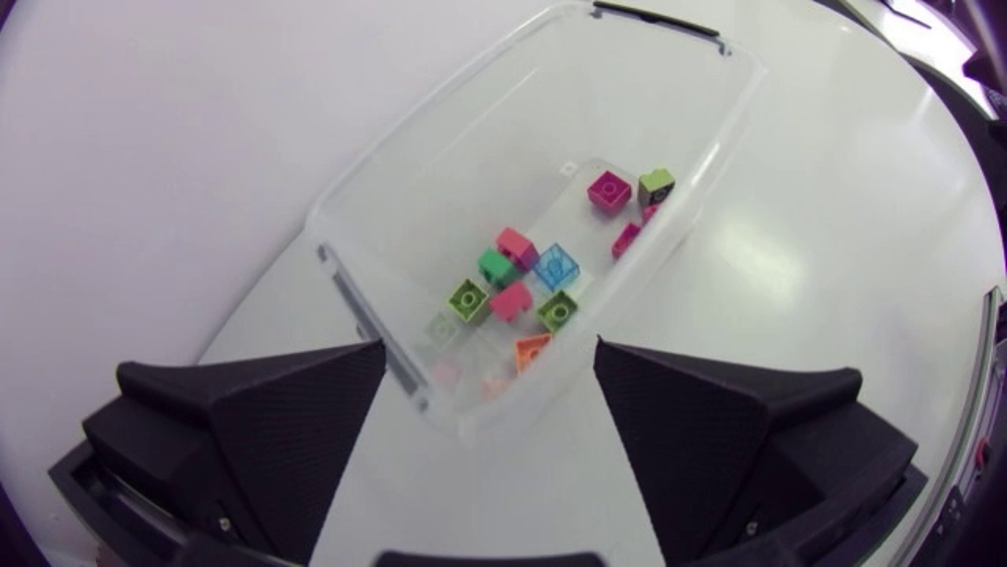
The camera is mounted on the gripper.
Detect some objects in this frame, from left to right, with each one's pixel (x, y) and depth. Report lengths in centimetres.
green toy block: [468, 301]; 32.9 cm
green toy block: [496, 268]; 31.8 cm
pink toy block: [516, 298]; 29.4 cm
pink toy block: [516, 248]; 32.0 cm
orange toy block: [526, 348]; 28.4 cm
translucent blue toy block: [554, 268]; 31.7 cm
green toy block: [559, 307]; 29.1 cm
clear plastic bin: [604, 136]; 34.5 cm
pink toy block: [609, 192]; 33.3 cm
pink toy block: [630, 232]; 30.2 cm
green toy block: [656, 185]; 29.9 cm

